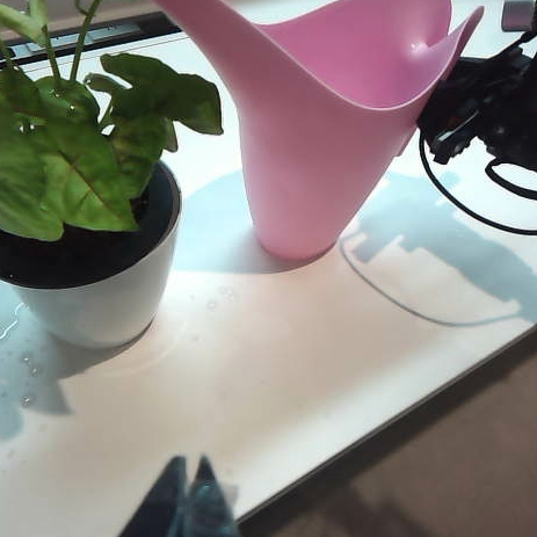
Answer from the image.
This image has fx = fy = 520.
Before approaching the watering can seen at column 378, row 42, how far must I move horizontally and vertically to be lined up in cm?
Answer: 10.7 cm right, 3.5 cm up
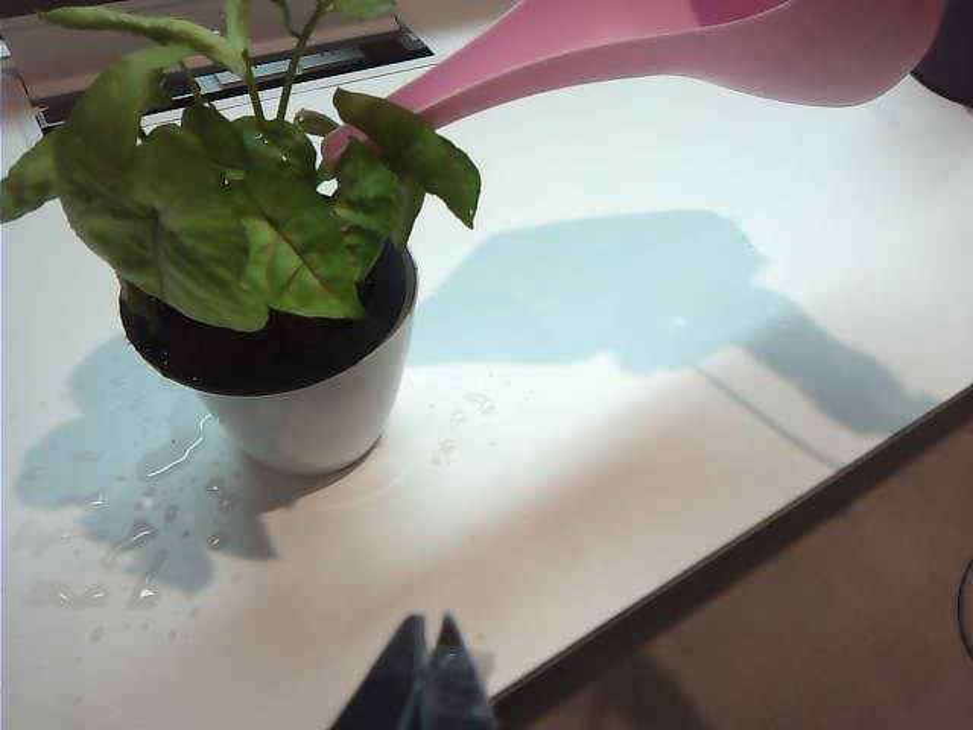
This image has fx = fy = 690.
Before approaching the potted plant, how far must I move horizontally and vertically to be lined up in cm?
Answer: 6.8 cm left, 1.1 cm up
